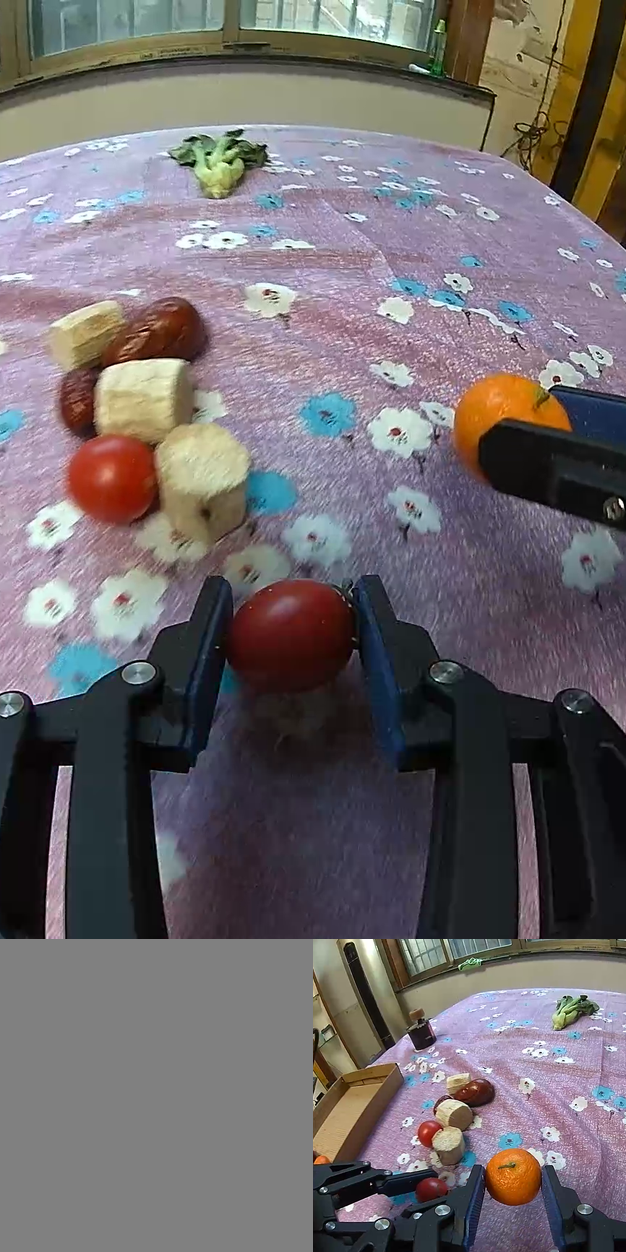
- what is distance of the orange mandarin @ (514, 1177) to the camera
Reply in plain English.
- Its depth is about 109 mm.
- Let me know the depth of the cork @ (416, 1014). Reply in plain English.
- The cork @ (416, 1014) sits about 445 mm away.
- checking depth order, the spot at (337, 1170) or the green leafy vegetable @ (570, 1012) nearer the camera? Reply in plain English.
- The spot at (337, 1170) is closest.
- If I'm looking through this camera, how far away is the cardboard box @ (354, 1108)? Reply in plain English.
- It's about 369 mm away.
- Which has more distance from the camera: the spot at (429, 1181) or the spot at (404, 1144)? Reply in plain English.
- The spot at (404, 1144) is the more distant one.
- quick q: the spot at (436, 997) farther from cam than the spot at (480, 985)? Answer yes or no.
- yes
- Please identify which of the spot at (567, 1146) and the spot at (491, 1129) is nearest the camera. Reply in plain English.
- It's the spot at (567, 1146).
